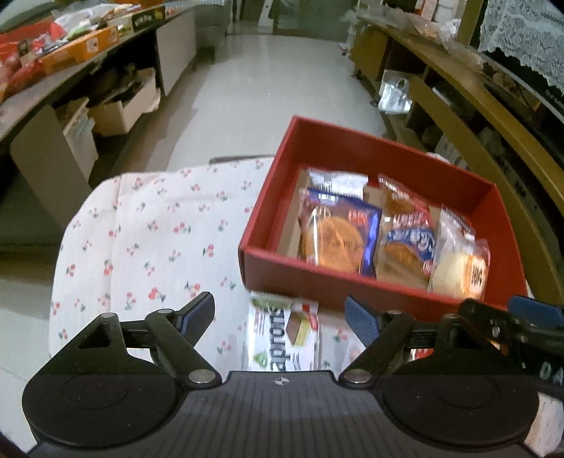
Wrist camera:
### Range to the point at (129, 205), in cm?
26.5 centimetres

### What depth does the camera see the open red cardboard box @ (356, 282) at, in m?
0.174 metres

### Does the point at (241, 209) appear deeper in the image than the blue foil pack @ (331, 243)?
Yes

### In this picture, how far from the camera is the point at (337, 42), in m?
1.850 metres

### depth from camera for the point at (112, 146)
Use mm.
568 millimetres

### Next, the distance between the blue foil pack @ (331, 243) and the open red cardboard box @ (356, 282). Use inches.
1.8 inches

